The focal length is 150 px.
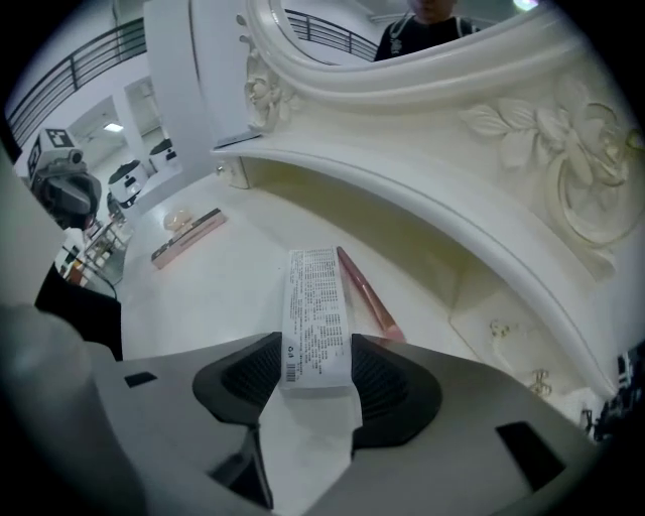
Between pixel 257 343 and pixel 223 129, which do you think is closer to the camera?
pixel 257 343

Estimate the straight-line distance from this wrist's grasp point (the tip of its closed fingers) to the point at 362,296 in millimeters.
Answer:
53

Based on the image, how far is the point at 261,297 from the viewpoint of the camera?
134 mm

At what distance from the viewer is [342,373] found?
0.290 ft

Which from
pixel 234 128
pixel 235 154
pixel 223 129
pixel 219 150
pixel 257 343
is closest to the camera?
pixel 257 343

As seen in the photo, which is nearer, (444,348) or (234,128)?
(444,348)

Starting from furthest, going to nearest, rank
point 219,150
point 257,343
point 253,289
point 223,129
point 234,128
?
point 223,129, point 234,128, point 219,150, point 253,289, point 257,343

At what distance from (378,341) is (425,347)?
56 millimetres

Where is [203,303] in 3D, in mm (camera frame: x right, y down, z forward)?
(-120, 47, 129)

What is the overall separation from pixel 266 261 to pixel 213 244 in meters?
0.096

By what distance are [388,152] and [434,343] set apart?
0.188m

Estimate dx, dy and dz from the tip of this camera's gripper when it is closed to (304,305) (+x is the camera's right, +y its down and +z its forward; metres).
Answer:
(-0.005, -0.017, 0.005)

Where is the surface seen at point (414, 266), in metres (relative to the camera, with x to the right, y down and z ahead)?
(0.101, 0.009, 0.148)

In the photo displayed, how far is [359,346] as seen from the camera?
3.39 inches

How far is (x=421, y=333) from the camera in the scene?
0.106 metres

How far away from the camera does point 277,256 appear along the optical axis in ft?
0.544

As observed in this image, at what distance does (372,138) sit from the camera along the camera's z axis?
15.8 cm

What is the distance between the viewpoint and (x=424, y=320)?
11.2 centimetres

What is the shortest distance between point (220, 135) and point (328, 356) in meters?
1.027

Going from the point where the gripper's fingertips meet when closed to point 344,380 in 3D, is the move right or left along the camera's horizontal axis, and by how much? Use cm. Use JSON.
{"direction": "right", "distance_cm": 2.3}

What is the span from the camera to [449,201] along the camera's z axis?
0.066 meters

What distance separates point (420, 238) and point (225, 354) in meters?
0.220

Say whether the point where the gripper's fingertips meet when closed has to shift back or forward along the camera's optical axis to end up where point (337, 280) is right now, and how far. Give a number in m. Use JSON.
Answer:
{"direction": "forward", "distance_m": 0.020}

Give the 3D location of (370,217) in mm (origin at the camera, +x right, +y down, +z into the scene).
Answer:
(69, -57, 203)

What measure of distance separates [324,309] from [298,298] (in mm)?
21

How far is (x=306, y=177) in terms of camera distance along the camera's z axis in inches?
11.17

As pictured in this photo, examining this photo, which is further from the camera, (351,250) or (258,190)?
(258,190)
